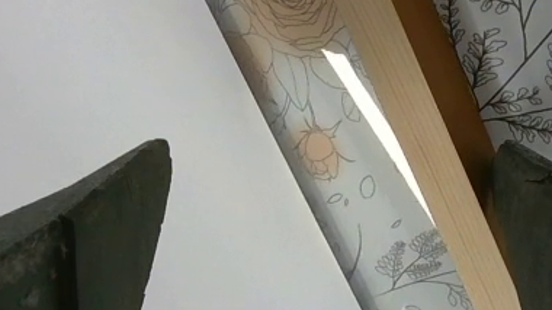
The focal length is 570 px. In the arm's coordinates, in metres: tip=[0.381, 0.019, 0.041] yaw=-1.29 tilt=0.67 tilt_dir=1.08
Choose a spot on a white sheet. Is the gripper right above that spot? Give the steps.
White sheet: at (50, 38)
Where the gripper would land: (376, 110)
Error right in the image ~ -0.151 m
Error up in the image ~ -0.002 m
Image right, in the arm's axes = (cos(yaw), sin(yaw)) = (cos(-1.29), sin(-1.29)) = (0.277, -0.961)
Image up, in the arm's axes = (-sin(yaw), cos(yaw)) = (0.961, 0.277)
Move = error right * image right + error up * image up = -0.151 * (0.277, -0.961) + (-0.002) * (0.961, 0.277) = (-0.044, 0.145) m
Target = tip + move = (0.381, 0.019) + (-0.044, 0.145) = (0.337, 0.164) m
Length of the move = sqrt((-0.044)**2 + 0.145**2) = 0.152 m
Lined up (within 0.02 m)? 0.152 >= 0.02, so no
